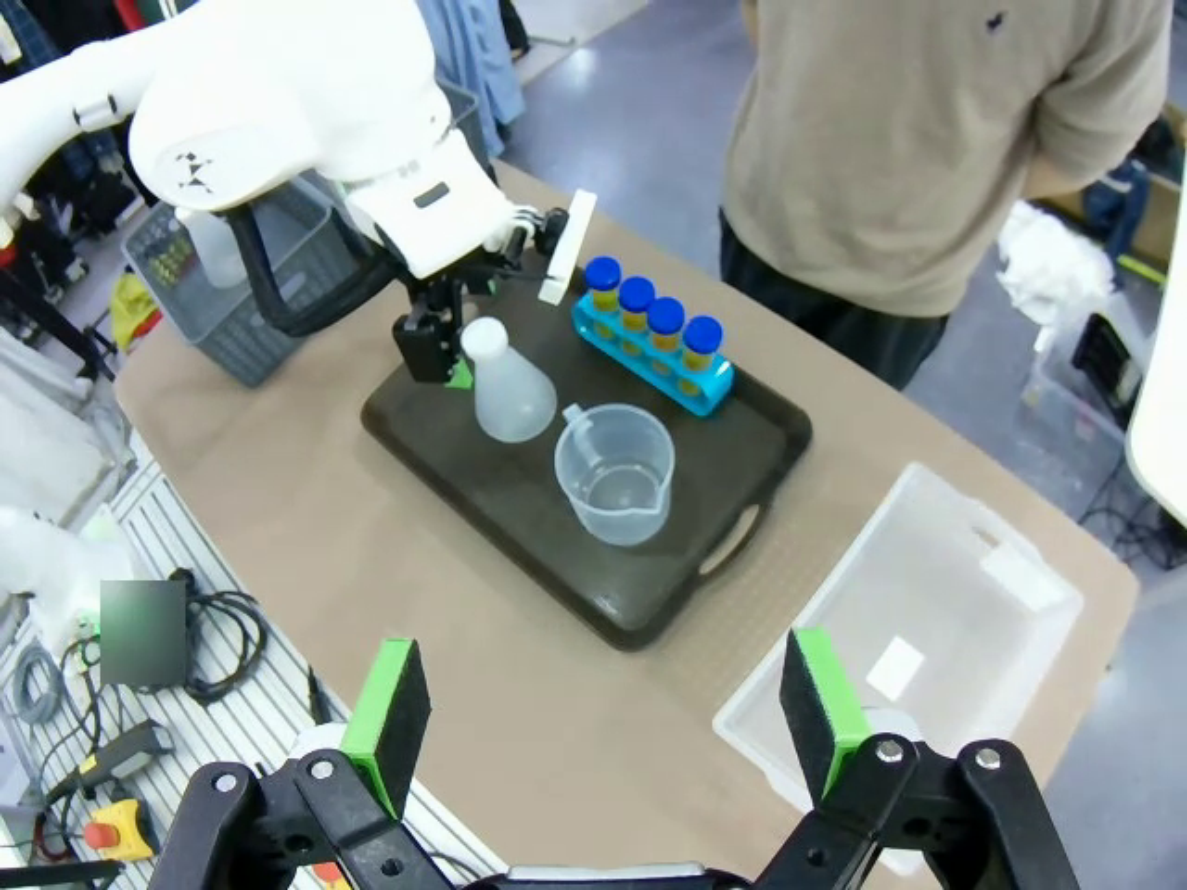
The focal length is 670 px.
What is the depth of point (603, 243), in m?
0.771
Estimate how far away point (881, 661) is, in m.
0.553
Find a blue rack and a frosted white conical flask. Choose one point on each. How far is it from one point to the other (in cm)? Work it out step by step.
Blue rack: pixel (599, 329), depth ≈ 67.3 cm
Frosted white conical flask: pixel (512, 390), depth ≈ 61.3 cm
Gap across the image ≈ 10.6 cm
Depth gap = 67.3 - 61.3 = 6.0 cm
Distance = √(gap across the image² + depth gap²) = √(10.6² + 6.0²) = 12.2 cm
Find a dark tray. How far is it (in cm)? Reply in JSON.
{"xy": [735, 455], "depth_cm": 64.6}
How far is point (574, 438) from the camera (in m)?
0.565
